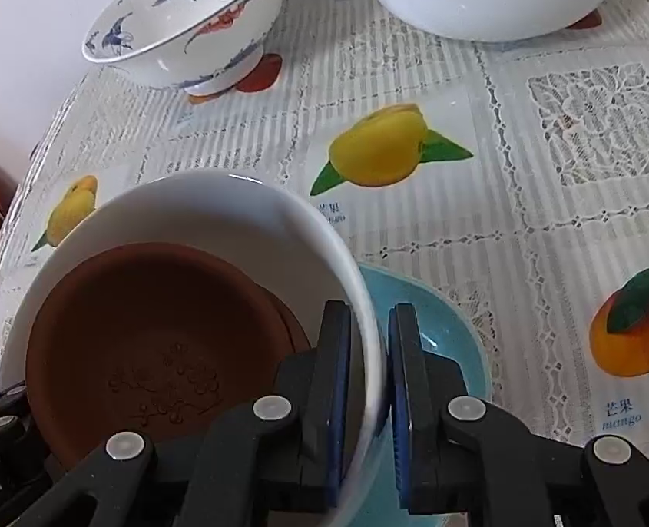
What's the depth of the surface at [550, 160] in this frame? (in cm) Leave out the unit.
22.2
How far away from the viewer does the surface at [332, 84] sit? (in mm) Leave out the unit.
308
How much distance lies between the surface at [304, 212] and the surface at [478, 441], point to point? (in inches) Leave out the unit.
2.8
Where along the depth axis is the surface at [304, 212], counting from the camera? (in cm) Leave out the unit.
12.0
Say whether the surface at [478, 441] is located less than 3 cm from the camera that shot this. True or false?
False.
